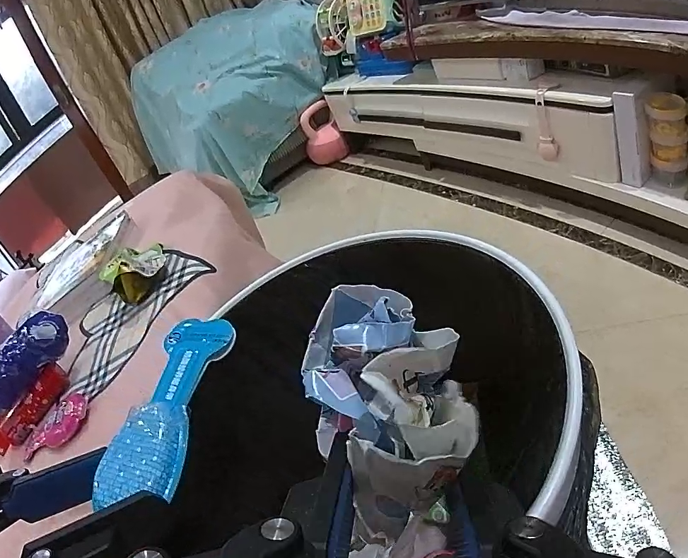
pixel (216, 18) camera range: 77 inches
pixel (586, 80) depth from viewpoint: 31 inches
distance from pixel (227, 548) to pixel (438, 390): 3 inches
distance from pixel (513, 287) to pixel (586, 80): 35 inches
measured distance pixel (216, 18) to pixel (216, 92): 30 inches
camera range to pixel (227, 548): 3 inches
